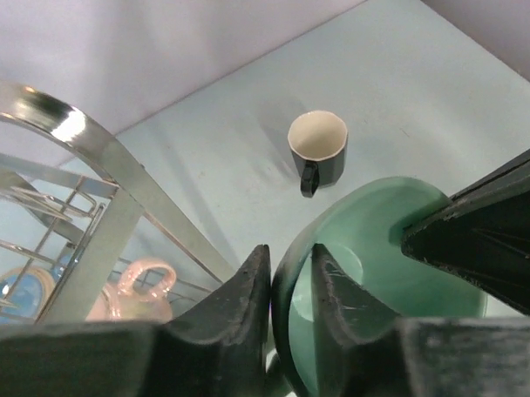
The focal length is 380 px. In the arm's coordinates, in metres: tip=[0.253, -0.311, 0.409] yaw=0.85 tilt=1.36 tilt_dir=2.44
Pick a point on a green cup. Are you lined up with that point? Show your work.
Green cup: at (360, 226)
Where the gripper would land if it went straight down: (323, 355)
Gap right in the image ≈ 0.029 m
Gap up in the image ≈ 0.016 m
Image right, in the arm's axes = (cos(yaw), sin(yaw)) = (cos(0.85), sin(0.85)) = (0.660, 0.751)
Image up, in the arm's axes = (-sin(yaw), cos(yaw)) = (-0.751, 0.660)
Move = gap right · image right + gap up · image up = 0.029 · (0.660, 0.751) + 0.016 · (-0.751, 0.660) = (0.007, 0.032) m
New position = tip + move = (0.253, -0.311) + (0.007, 0.032) = (0.260, -0.279) m
Length of the move = √(0.007² + 0.032²) = 0.033 m
Lined up (within 0.02 m)? 0.033 ≥ 0.02, so no
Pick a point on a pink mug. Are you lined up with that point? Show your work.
Pink mug: at (121, 305)
Where the gripper would land if it went straight down: (323, 355)
Gap right in the image ≈ -0.208 m
Gap up in the image ≈ 0.037 m
Image right, in the arm's axes = (cos(yaw), sin(yaw)) = (cos(0.85), sin(0.85)) = (0.660, 0.751)
Image up, in the arm's axes = (-sin(yaw), cos(yaw)) = (-0.751, 0.660)
Move = gap right · image right + gap up · image up = -0.208 · (0.660, 0.751) + 0.037 · (-0.751, 0.660) = (-0.165, -0.132) m
New position = tip + move = (0.253, -0.311) + (-0.165, -0.132) = (0.088, -0.443) m
Length of the move = √((-0.165)² + (-0.132)²) = 0.211 m
Lined up (within 0.02 m)? 0.211 ≥ 0.02, so no
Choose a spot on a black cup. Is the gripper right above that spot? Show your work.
Black cup: at (318, 131)
Where the gripper would land if it went straight down: (323, 355)
Gap right in the image ≈ 0.006 m
Gap up in the image ≈ 0.294 m
Image right, in the arm's axes = (cos(yaw), sin(yaw)) = (cos(0.85), sin(0.85)) = (0.660, 0.751)
Image up, in the arm's axes = (-sin(yaw), cos(yaw)) = (-0.751, 0.660)
Move = gap right · image right + gap up · image up = 0.006 · (0.660, 0.751) + 0.294 · (-0.751, 0.660) = (-0.217, 0.199) m
New position = tip + move = (0.253, -0.311) + (-0.217, 0.199) = (0.036, -0.112) m
Length of the move = √((-0.217)² + 0.199²) = 0.294 m
Lined up (within 0.02 m)? 0.294 ≥ 0.02, so no
